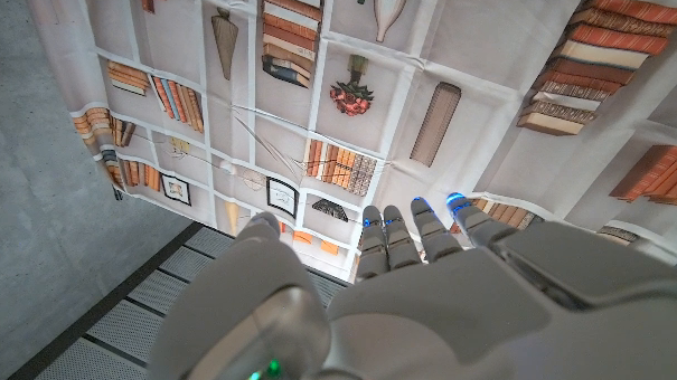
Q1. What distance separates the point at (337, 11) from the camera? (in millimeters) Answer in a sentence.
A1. From the lens, the point at (337, 11) is about 494 mm away.

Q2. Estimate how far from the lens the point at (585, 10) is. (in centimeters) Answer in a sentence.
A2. From the viewpoint of this photo, the point at (585, 10) is 38.7 cm away.

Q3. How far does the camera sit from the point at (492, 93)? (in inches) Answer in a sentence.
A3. Along the camera's viewing axis, the point at (492, 93) is 18.3 in out.

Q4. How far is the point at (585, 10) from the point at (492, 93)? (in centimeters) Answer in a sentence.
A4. The straight-line distance between the point at (585, 10) and the point at (492, 93) is 14.7 cm.

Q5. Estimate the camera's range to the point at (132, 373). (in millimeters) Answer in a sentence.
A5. The camera is separated from the point at (132, 373) by 1026 mm.

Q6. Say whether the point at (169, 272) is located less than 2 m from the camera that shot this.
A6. yes

